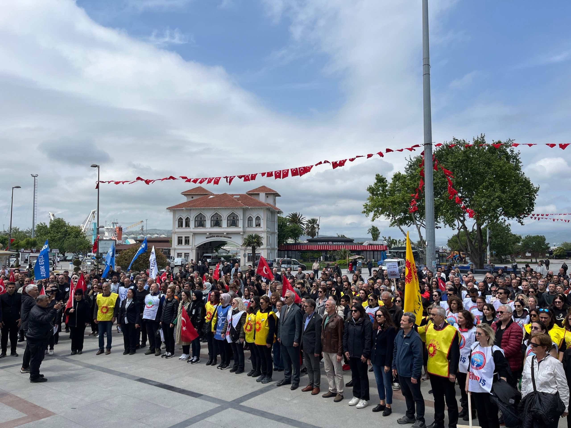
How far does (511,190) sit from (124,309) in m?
36.7

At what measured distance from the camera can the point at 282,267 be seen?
130ft

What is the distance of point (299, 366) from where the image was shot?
7219 millimetres

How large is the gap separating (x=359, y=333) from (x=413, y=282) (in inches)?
55.8

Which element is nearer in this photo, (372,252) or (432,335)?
(432,335)

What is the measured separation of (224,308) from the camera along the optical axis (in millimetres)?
8617

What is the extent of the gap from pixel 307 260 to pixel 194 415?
224 feet

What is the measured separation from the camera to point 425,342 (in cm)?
579

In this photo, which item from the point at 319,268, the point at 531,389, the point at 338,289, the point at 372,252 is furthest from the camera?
the point at 372,252

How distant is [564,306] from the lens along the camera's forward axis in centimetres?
753

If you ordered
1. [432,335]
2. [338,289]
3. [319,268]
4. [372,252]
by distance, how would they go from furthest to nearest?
[372,252], [319,268], [338,289], [432,335]

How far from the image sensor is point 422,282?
12047 mm

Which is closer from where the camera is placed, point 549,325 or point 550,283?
point 549,325

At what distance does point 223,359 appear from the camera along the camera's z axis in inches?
338

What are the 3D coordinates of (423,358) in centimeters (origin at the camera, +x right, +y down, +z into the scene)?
(191, 201, 565)

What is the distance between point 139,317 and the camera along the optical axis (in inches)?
390

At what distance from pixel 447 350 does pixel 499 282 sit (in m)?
6.75

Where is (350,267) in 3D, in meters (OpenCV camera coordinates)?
(5.96, 4.88, 37.12)

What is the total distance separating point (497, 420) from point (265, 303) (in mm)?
4138

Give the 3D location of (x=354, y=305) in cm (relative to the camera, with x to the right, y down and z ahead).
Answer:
(109, 144, 640)

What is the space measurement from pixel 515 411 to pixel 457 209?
35.9 meters

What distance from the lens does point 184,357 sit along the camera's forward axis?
928cm
